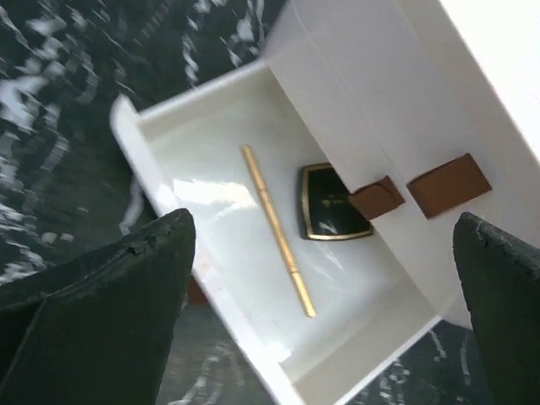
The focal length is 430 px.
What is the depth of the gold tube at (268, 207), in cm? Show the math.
True span ~ 15.9 cm
Endpoints: (245, 146), (311, 316)
Span in the image = sqrt((311 - 245)**2 + (316 - 146)**2) = 182 px
Distance from the camera = focal length * true span / span in the image = 430 * 15.9 / 182 = 37.6 cm
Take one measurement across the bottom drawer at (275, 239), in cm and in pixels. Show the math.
True span ~ 24.1 cm
Endpoints: (177, 96), (371, 378)
Span in the image = sqrt((371 - 177)**2 + (378 - 96)**2) = 342 px
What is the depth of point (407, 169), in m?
0.24
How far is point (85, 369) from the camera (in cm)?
8.3
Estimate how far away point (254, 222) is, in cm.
37.0
